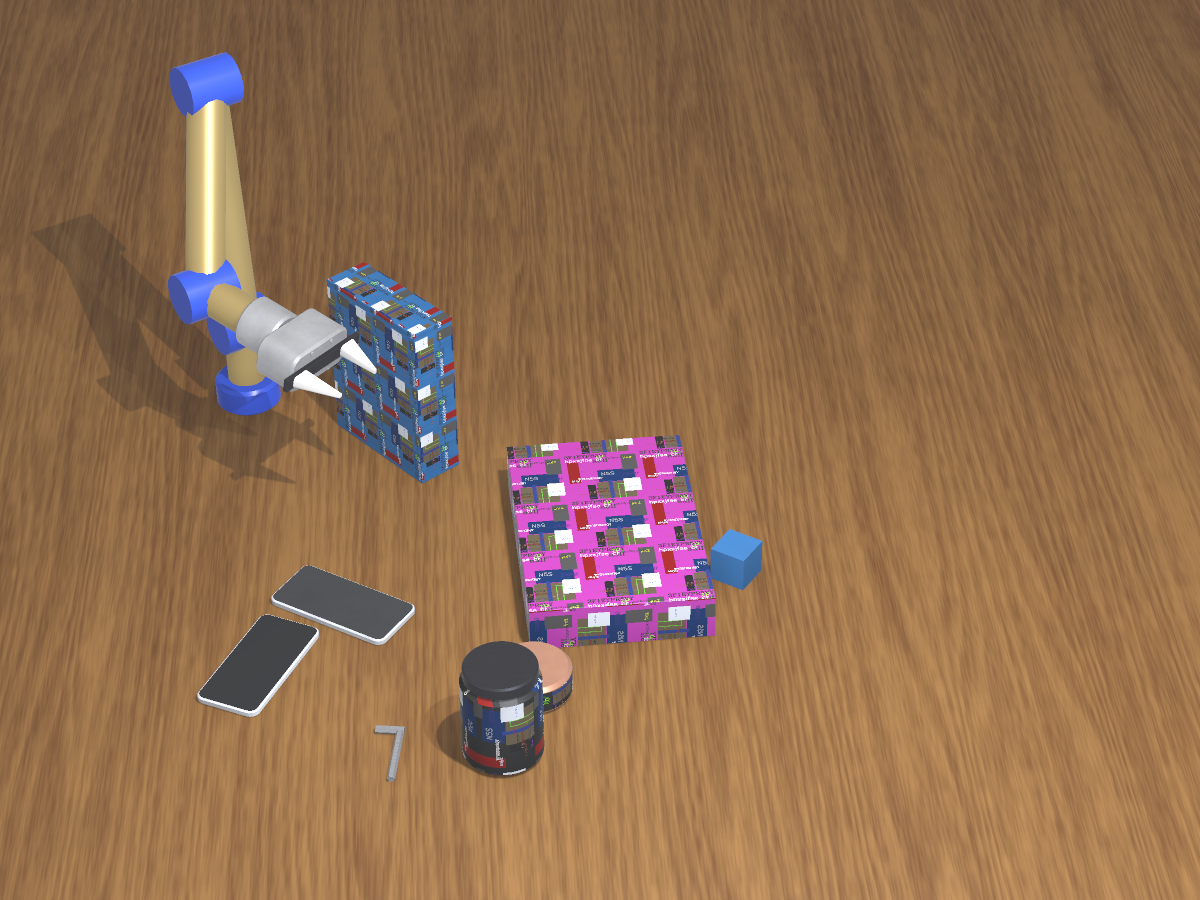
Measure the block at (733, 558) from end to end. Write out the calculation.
Actual span: about 6.0 cm
Opposite edges: (711, 550), (760, 568)
Apparent span = sqrt((760 - 711)^2 + (568 - 550)^2) = 52 px
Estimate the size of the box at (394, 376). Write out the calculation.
Actual span: about 22.9 cm
Opposite edges: (387, 277), (402, 469)
Apparent span = sqrt((402 - 387)^2 + (469 - 277)^2) = 193 px
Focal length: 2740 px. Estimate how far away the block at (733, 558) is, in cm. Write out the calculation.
Distance from the camera = focal length * actual span / apparent span = 2740 * 6.0 / 52 = 316.2 cm
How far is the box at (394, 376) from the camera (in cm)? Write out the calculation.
Distance from the camera = focal length * actual span / apparent span = 2740 * 22.9 / 193 = 325.1 cm
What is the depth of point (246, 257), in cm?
323.8
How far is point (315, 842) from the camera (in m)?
2.743
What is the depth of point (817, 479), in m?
3.223
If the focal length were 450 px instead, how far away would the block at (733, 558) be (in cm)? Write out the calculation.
Distance from the camera = focal length * actual span / apparent span = 450 * 6.0 / 52 = 51.9 cm
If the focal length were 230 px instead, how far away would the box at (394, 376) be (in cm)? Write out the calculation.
Distance from the camera = focal length * actual span / apparent span = 230 * 22.9 / 193 = 27.3 cm
